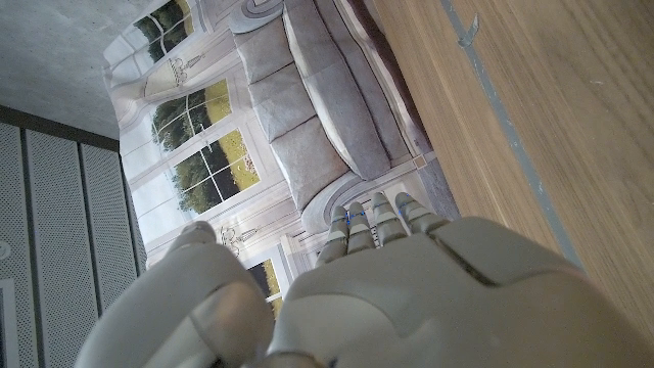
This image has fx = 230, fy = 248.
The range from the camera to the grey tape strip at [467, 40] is two hundred eighty-three millimetres.
